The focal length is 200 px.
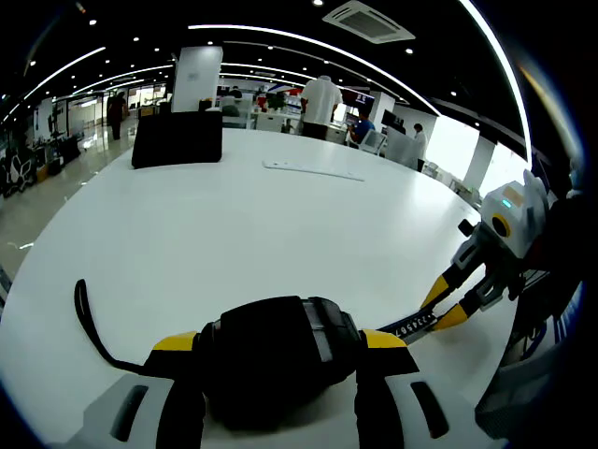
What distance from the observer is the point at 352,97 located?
332.9 cm

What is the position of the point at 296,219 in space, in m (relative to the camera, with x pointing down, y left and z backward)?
(-0.024, -0.011, -0.285)

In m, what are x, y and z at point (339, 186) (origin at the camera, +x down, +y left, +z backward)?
(-0.112, -0.114, -0.430)

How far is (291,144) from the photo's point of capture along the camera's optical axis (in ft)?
2.233

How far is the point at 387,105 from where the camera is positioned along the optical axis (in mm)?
4899

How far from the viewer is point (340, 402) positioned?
106 mm

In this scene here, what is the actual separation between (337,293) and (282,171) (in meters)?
0.316

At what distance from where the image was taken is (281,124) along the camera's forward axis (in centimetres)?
307.2

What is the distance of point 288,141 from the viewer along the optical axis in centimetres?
71.1

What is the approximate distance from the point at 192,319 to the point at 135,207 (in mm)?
207

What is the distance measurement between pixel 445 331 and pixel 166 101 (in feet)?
20.404

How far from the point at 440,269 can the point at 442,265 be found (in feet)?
0.064

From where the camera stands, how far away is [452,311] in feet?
0.500

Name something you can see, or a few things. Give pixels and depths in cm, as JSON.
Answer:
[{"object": "black case", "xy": [271, 361], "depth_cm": 6.1}]

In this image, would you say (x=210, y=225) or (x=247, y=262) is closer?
(x=247, y=262)

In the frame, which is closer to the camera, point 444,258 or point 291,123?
point 444,258

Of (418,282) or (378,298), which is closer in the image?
(378,298)

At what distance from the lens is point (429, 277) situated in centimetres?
24.2
